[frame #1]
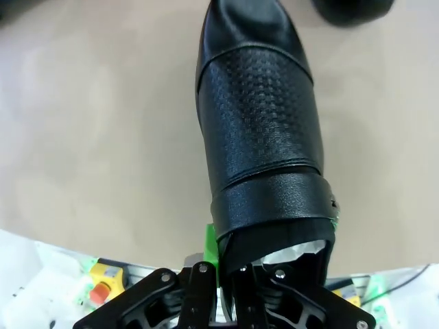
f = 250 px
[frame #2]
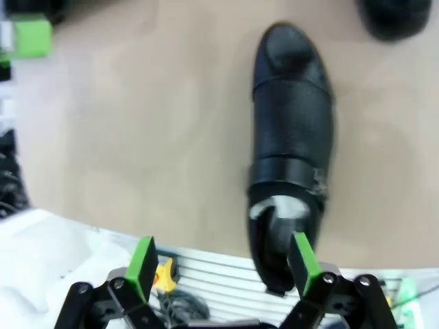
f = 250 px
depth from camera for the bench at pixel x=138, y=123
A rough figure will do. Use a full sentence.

Relative to the camera, the bench at pixel x=138, y=123 sits at a depth of 34cm.

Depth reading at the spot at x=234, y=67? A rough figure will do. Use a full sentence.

Along the camera's viewing axis, the spot at x=234, y=67 is 27cm out.

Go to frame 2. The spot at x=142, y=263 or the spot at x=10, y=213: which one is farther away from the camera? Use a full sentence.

Comparing how far the spot at x=142, y=263 and the spot at x=10, y=213 are from the camera, the farther is the spot at x=10, y=213.

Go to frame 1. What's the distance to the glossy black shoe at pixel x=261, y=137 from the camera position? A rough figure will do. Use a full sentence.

The estimated depth of the glossy black shoe at pixel x=261, y=137 from the camera is 12cm.

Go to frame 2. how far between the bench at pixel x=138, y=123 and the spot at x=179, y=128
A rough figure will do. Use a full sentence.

Taking depth into account, the bench at pixel x=138, y=123 and the spot at x=179, y=128 are 7cm apart.

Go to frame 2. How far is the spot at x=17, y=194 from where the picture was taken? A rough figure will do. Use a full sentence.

The distance from the camera to the spot at x=17, y=194 comes out to 219cm.

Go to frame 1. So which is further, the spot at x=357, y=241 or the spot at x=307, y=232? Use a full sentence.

Of the spot at x=357, y=241 and the spot at x=307, y=232, the more distant from the viewpoint is the spot at x=357, y=241.

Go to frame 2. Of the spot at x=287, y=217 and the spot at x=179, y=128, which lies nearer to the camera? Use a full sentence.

Between the spot at x=287, y=217 and the spot at x=179, y=128, the one that comes first in depth is the spot at x=287, y=217.

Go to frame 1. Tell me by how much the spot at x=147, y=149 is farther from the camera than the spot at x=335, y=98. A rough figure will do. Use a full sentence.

The camera's distance to the spot at x=147, y=149 is greater than its distance to the spot at x=335, y=98 by 5cm.

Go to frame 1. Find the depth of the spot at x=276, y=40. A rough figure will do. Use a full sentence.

The spot at x=276, y=40 sits 14cm from the camera.

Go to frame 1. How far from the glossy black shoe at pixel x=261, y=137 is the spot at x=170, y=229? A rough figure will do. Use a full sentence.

The distance separating the spot at x=170, y=229 and the glossy black shoe at pixel x=261, y=137 is roughly 20cm.

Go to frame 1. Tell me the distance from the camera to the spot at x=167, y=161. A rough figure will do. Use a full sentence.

Looking through the camera, the spot at x=167, y=161 is about 26cm away.

